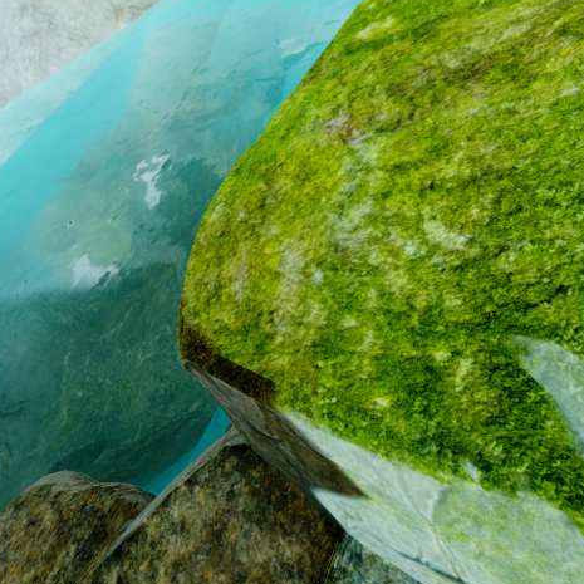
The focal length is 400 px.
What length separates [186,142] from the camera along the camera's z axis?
23.5 m

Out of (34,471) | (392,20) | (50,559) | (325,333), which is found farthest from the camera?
(34,471)

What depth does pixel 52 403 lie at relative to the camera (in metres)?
19.2

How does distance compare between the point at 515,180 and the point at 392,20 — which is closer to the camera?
the point at 515,180

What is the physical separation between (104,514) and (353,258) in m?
3.59

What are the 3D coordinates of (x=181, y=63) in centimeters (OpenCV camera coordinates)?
(-862, -1789, 3033)

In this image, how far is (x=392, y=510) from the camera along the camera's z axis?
1.42m

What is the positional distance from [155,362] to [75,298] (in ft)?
29.8

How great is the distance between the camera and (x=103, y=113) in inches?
1080

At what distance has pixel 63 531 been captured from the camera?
146 inches

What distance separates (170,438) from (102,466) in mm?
1964

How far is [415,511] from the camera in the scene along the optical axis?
1321 mm

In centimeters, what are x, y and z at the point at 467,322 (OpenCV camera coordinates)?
(52, 9, 120)

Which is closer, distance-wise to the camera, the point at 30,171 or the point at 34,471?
the point at 34,471

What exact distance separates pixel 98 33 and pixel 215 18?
9595 mm

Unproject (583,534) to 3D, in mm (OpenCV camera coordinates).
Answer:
(721, 596, 1032)

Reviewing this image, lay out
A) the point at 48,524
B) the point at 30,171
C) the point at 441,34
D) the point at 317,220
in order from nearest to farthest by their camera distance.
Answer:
the point at 317,220 → the point at 441,34 → the point at 48,524 → the point at 30,171

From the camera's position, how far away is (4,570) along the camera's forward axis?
3702mm

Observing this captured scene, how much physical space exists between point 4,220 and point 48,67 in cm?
1680

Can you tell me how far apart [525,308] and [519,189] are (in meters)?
0.38

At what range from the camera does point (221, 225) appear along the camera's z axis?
72.5 inches

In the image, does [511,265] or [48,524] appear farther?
[48,524]

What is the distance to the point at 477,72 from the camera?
4.87ft
